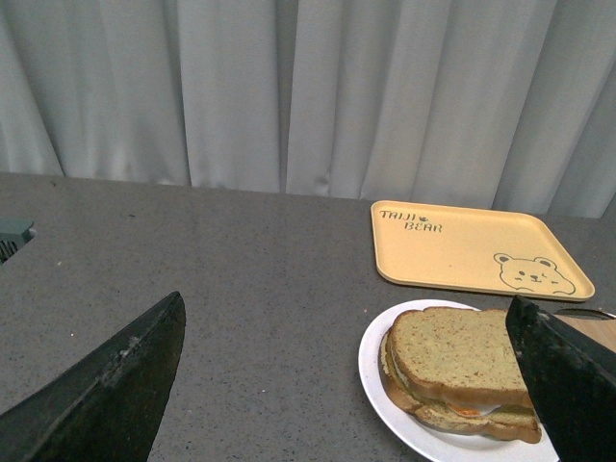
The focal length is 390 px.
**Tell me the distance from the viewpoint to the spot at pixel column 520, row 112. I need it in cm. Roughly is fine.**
63cm

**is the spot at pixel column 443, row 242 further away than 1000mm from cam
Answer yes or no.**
no

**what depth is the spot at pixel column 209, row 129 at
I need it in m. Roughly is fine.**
0.69m

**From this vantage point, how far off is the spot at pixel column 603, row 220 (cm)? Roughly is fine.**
75cm

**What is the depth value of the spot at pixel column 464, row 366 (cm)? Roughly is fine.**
34cm

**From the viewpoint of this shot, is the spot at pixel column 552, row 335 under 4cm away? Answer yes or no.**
no

